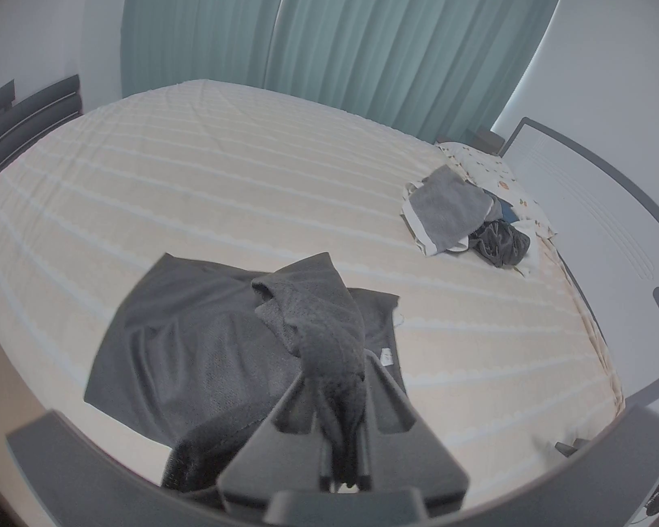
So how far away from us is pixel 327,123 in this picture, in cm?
75.1 centimetres.
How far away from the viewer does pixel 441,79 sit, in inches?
38.7 inches.
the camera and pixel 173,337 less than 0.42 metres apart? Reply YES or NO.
YES.
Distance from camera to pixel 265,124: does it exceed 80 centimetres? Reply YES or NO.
NO.
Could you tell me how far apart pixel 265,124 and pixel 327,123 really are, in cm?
29.2 centimetres.
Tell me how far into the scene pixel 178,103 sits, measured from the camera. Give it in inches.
22.8 inches.
